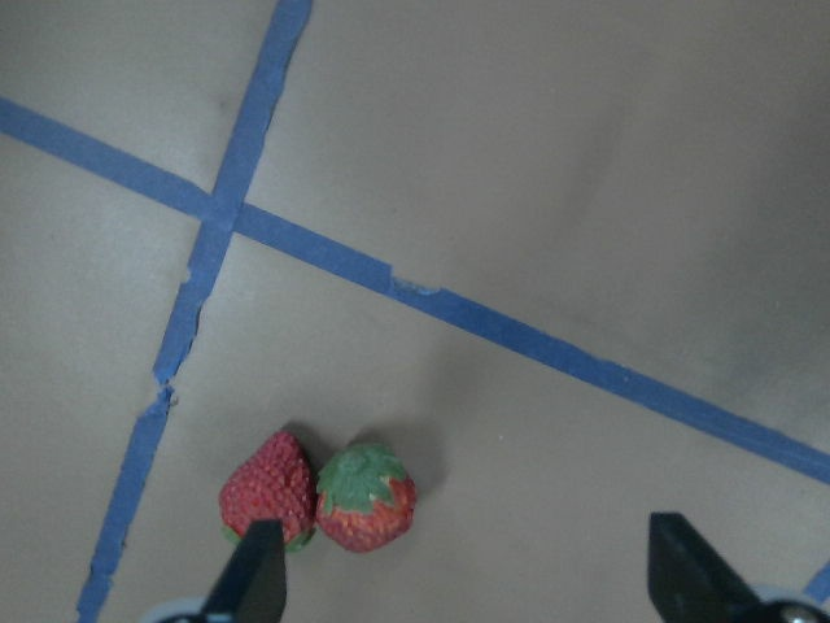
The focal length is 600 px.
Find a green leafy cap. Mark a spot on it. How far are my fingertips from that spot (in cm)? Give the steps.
Where the fingertips would meet: at (462, 530), depth ≈ 16.0 cm
Green leafy cap: at (358, 473), depth ≈ 18.3 cm
Ahead = object depth − fingertip depth = 18.3 − 16.0 = 2.3 cm
Right of the fingertips ≈ -3.0 cm
Down from the fingertips ≈ -0.9 cm
Distance = √(ahead² + right² + down²) = √(2.3² + (-3.0)² + (-0.9)²) = 3.9 cm
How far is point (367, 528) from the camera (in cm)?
18.1
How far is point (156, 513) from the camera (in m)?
0.216
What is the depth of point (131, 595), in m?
0.228
